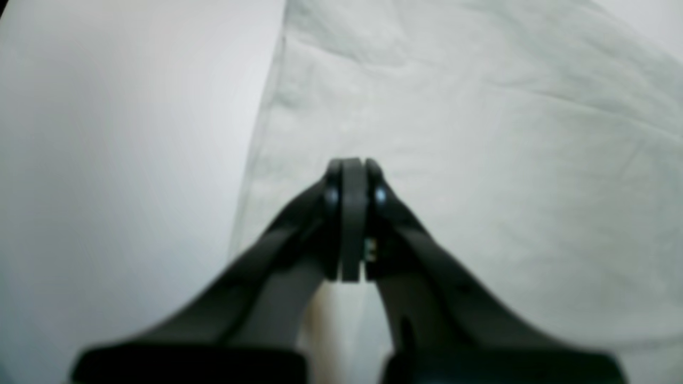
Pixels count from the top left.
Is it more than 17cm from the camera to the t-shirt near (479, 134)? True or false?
true
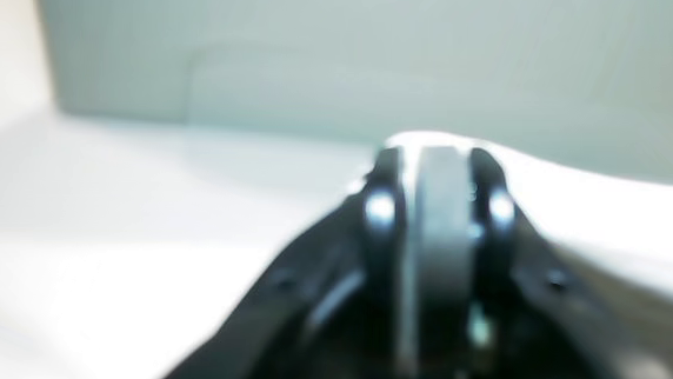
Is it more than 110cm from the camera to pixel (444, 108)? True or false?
false
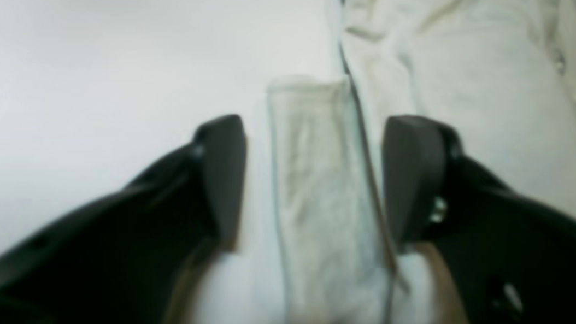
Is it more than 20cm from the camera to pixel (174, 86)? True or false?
false
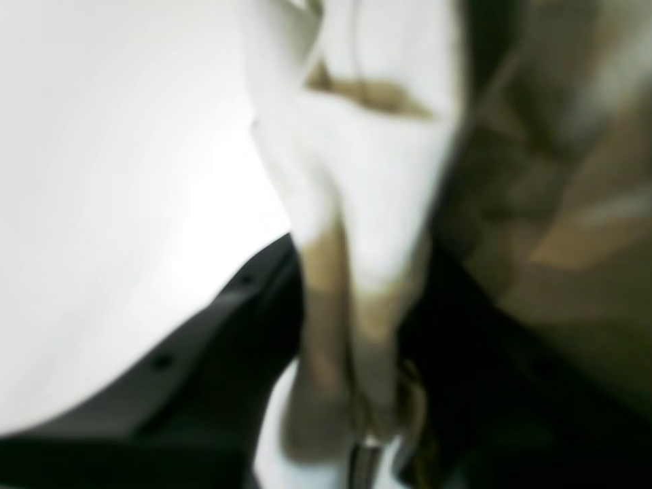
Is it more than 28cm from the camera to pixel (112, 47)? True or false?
false
